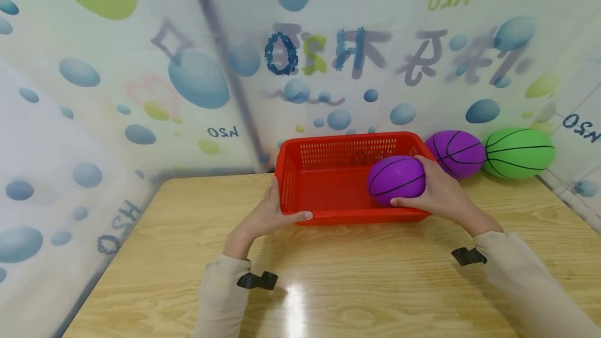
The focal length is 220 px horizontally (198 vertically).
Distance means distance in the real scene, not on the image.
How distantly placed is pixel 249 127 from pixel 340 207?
306 millimetres

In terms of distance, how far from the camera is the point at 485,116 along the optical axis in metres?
0.535

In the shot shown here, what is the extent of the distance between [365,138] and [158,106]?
1.664ft

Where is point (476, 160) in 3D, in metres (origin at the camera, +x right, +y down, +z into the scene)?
(0.384, -0.020, 0.500)

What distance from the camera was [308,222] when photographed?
50.6cm

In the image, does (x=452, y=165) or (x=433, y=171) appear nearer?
(x=433, y=171)

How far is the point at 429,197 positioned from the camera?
37.7 cm

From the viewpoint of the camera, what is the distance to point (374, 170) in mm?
452

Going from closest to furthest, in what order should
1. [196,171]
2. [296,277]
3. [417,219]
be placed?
1. [296,277]
2. [417,219]
3. [196,171]

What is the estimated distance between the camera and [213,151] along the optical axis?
0.614m

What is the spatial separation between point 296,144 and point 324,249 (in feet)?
0.949

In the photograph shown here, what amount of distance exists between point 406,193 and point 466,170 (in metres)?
0.214

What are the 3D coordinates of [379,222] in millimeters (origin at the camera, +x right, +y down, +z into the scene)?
(164, 132, 490)

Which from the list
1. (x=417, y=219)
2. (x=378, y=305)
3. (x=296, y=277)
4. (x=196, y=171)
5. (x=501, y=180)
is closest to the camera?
(x=378, y=305)

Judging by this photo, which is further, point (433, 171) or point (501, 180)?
point (501, 180)

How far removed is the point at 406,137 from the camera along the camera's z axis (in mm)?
558

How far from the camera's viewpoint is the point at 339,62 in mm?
463

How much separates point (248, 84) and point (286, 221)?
320mm

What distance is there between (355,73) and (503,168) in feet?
1.368

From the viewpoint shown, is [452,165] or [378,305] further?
[452,165]

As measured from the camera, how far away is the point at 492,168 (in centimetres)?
52.3

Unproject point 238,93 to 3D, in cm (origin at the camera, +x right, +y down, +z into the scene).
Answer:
(-14.3, -17.7, 47.5)

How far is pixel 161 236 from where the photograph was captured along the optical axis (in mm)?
514
